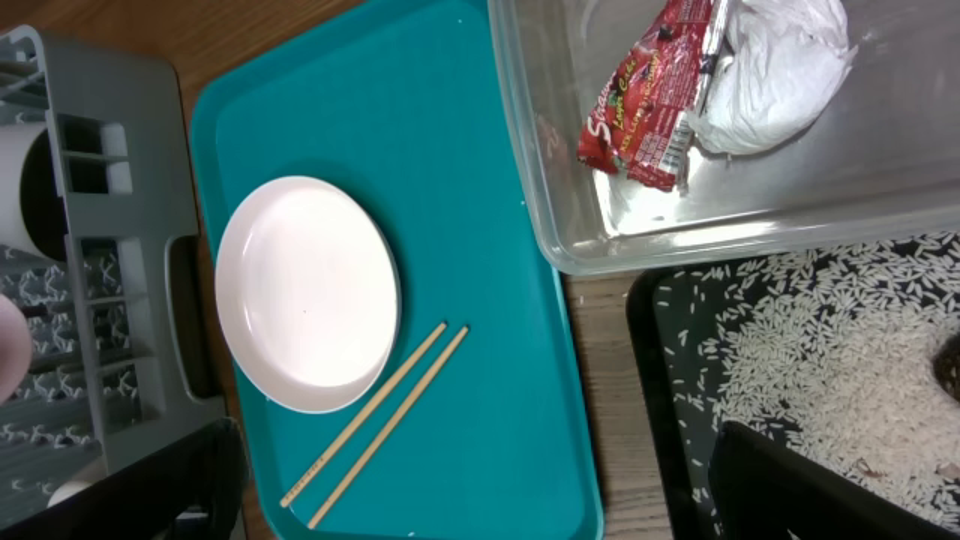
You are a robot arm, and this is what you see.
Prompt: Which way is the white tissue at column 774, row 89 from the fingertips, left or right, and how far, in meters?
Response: right 0.139 m

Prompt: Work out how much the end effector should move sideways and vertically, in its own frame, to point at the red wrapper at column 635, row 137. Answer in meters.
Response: right 0.088 m and up 0.025 m

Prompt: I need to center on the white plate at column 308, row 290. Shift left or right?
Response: left

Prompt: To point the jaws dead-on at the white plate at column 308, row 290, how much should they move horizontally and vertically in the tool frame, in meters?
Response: left 0.141 m and down 0.114 m

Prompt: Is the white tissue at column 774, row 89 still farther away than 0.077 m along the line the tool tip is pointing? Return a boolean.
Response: true

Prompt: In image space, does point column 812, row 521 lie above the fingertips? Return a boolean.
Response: false

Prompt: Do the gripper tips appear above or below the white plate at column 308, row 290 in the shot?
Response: below

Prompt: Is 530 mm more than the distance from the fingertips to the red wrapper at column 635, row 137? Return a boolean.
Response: true

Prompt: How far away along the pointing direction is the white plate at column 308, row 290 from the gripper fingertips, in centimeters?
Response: 28.7 cm

